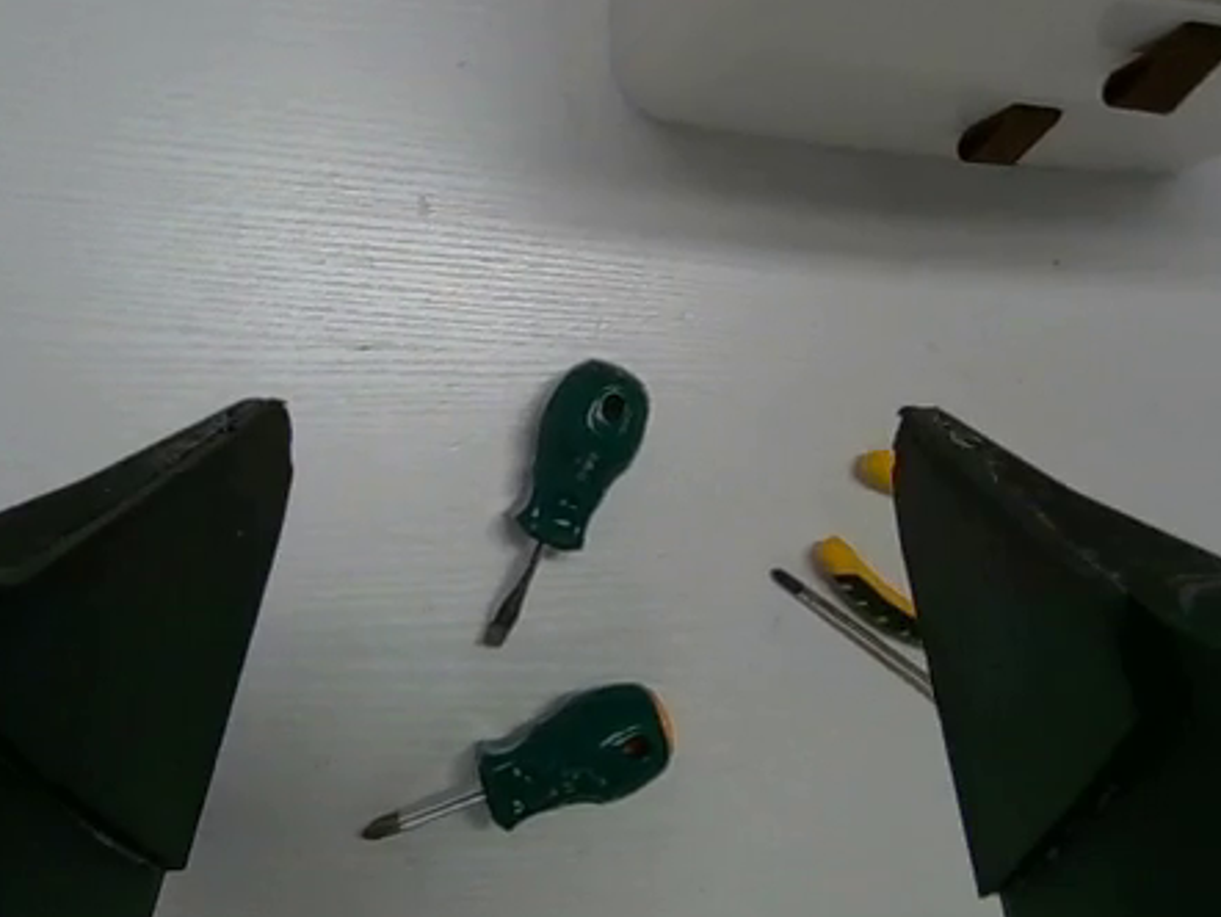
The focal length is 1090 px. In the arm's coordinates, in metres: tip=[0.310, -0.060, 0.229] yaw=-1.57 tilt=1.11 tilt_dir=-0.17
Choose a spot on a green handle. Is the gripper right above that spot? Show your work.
Green handle: at (600, 744)
Spot straight below the gripper: (391, 481)
Gap right in the image ≈ 0.064 m
Gap up in the image ≈ -0.080 m
Image right, in the arm's axes = (cos(yaw), sin(yaw)) = (cos(-1.57), sin(-1.57)) = (0.001, -1.000)
Image up, in the arm's axes = (-sin(yaw), cos(yaw)) = (1.000, 0.001)
Move = gap right · image right + gap up · image up = 0.064 · (0.001, -1.000) + (-0.080) · (1.000, 0.001) = (-0.080, -0.064) m
Target = tip + move = (0.310, -0.060) + (-0.080, -0.064) = (0.230, -0.124) m
Distance to move = √((-0.080)² + (-0.064)²) = 0.102 m
Lined up (within 0.02 m)? 0.102 ≥ 0.02, so no
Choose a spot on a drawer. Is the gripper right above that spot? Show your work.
Drawer: at (827, 31)
Spot straight below the gripper: (391, 481)
Gap right in the image ≈ 0.105 m
Gap up in the image ≈ 0.126 m
Image right, in the arm's axes = (cos(yaw), sin(yaw)) = (cos(-1.57), sin(-1.57)) = (0.001, -1.000)
Image up, in the arm's axes = (-sin(yaw), cos(yaw)) = (1.000, 0.001)
Move = gap right · image right + gap up · image up = 0.105 · (0.001, -1.000) + 0.126 · (1.000, 0.001) = (0.126, -0.105) m
Target = tip + move = (0.310, -0.060) + (0.126, -0.105) = (0.436, -0.165) m
Distance to move = √(0.126² + (-0.105)²) = 0.164 m
Lined up (within 0.02 m)? 0.164 ≥ 0.02, so no
